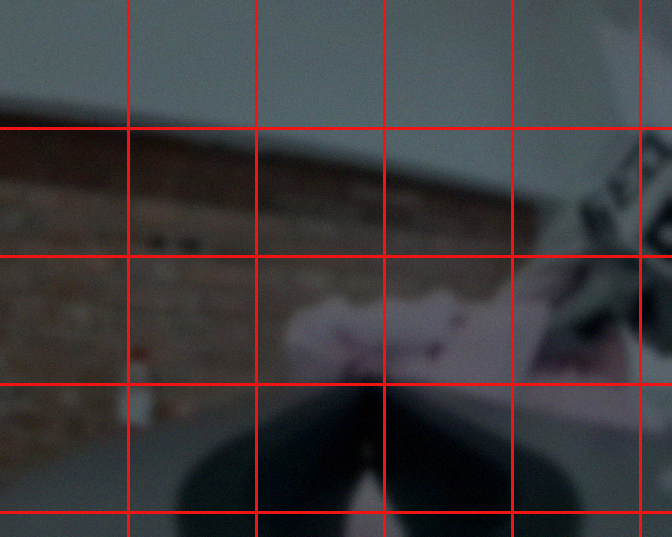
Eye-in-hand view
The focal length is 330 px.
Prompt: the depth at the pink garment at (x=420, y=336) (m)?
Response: 0.227

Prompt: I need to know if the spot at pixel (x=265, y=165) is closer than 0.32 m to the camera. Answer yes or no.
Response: No.

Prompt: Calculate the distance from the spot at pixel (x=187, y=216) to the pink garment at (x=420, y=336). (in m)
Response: 0.624

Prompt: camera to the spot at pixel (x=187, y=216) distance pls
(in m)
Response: 0.696

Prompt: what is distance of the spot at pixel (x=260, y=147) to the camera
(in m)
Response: 0.694

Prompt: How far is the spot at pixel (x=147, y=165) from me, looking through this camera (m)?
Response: 0.661

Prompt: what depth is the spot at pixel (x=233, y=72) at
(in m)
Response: 0.586

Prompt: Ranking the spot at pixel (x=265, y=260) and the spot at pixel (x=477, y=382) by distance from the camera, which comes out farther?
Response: spot at pixel (x=265, y=260)

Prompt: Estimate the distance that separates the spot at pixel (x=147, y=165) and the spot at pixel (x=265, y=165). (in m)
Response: 0.264

